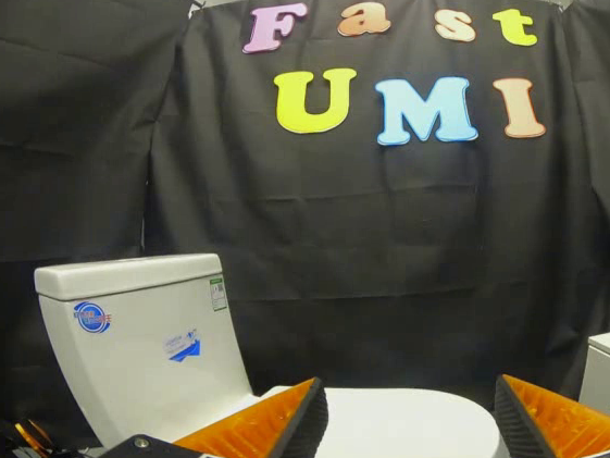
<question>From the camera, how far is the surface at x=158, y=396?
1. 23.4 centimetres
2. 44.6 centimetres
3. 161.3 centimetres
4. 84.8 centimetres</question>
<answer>2</answer>
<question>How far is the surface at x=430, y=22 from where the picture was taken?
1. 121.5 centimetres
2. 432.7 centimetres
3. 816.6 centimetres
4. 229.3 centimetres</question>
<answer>1</answer>
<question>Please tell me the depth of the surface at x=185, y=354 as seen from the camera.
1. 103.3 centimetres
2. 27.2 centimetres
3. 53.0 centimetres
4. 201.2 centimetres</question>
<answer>3</answer>
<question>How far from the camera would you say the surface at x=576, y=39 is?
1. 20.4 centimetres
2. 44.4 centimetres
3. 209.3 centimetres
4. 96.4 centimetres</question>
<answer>4</answer>
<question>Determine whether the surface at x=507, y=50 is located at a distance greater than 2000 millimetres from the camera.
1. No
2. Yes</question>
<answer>1</answer>
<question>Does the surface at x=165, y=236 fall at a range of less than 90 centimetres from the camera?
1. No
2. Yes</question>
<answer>1</answer>
